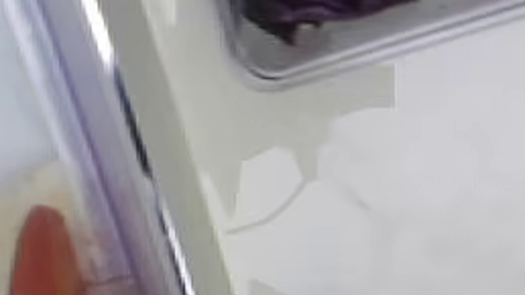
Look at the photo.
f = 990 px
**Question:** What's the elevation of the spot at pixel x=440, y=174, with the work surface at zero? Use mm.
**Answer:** Its height is 0 mm.

